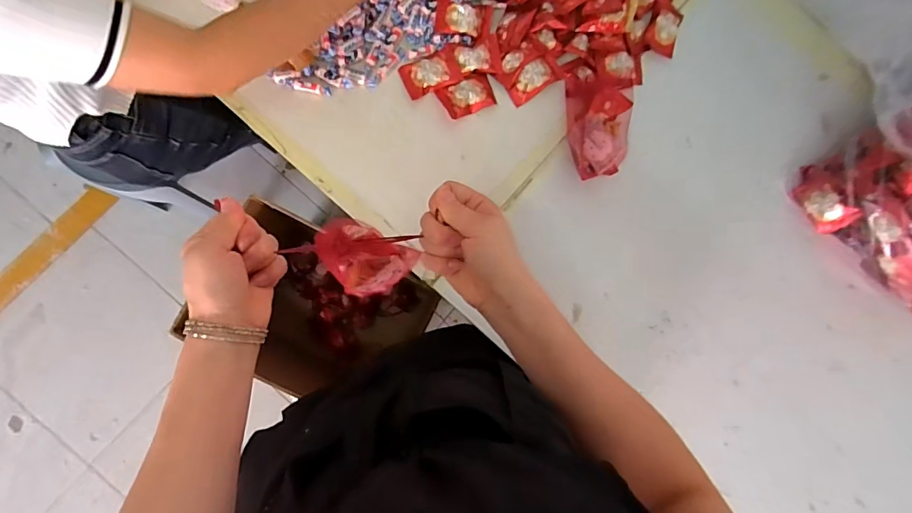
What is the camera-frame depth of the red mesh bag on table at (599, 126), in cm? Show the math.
Edge pixels: (595, 74), (595, 177)
True span across the line of sight ≈ 14.2 cm
Span in the image = 177 - 74 = 103 px
Focal length ≈ 460 px
Depth = focal length * true span / span in the image = 460 * 14.2 / 103 = 63.4 cm
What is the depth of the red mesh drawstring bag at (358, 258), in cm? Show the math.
Edge pixels: (279, 251), (400, 280)
True span across the line of sight ≈ 11.2 cm
Span in the image = sqrt((400 - 279)^2 + (280 - 251)^2) = 124 px
Depth = focal length * true span / span in the image = 460 * 11.2 / 124 = 41.5 cm
